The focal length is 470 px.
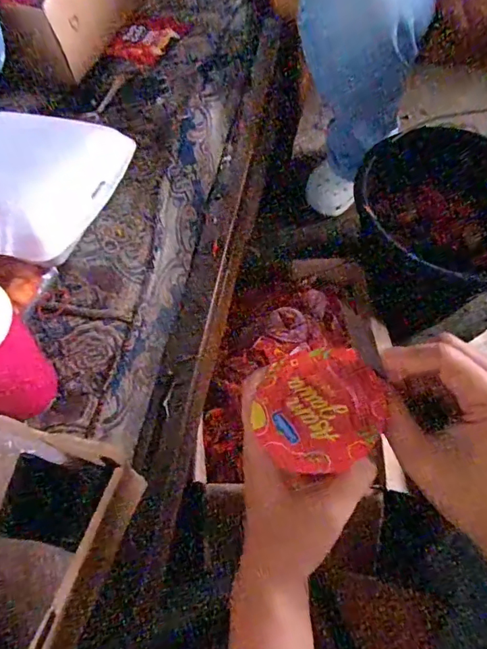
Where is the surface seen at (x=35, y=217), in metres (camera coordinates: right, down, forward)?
(-0.189, -0.097, 0.424)

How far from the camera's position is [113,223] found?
513mm

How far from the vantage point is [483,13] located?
66.1 cm

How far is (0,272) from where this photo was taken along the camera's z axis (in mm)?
463

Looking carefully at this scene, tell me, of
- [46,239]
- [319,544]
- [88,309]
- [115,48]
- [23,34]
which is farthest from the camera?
[115,48]

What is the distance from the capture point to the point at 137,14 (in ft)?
2.16

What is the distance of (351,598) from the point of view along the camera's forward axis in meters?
0.25

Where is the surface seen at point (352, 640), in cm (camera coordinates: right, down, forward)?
(5.9, 17.0, 25.1)

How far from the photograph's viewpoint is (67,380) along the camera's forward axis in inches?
17.38

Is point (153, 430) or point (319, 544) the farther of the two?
point (153, 430)

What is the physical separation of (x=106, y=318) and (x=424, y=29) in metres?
0.67

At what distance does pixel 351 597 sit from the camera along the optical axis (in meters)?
0.26

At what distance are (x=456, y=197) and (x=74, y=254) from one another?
605 mm

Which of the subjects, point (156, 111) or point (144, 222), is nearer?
point (144, 222)

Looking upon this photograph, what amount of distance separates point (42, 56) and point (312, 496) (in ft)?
1.96

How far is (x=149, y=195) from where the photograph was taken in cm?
52.3

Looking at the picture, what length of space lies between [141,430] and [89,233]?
219mm

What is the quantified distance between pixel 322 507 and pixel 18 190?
0.38m

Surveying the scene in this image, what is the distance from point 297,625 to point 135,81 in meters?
0.63

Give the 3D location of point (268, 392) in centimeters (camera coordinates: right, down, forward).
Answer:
(1.5, 4.0, 27.2)

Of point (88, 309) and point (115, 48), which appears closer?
point (88, 309)

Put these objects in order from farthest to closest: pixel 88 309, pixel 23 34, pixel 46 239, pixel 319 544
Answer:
pixel 23 34
pixel 88 309
pixel 46 239
pixel 319 544

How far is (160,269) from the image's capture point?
0.49m
